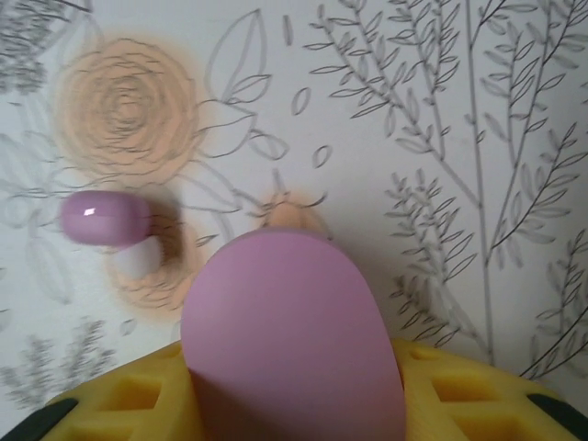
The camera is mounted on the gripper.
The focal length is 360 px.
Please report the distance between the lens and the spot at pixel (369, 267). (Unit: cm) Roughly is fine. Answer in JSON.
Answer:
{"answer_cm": 10}
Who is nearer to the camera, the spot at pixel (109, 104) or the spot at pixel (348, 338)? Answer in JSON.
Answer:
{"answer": "spot at pixel (348, 338)"}
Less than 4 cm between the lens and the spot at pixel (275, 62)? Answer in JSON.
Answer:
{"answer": false}
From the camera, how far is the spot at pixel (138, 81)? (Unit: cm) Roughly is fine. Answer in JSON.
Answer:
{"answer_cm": 10}
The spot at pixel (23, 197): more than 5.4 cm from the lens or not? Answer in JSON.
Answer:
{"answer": true}
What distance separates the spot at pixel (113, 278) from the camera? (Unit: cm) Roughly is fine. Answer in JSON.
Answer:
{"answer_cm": 10}
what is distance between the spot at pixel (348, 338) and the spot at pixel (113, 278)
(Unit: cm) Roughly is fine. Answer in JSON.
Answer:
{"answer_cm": 7}
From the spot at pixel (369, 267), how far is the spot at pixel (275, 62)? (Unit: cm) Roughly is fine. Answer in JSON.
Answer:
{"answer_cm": 6}
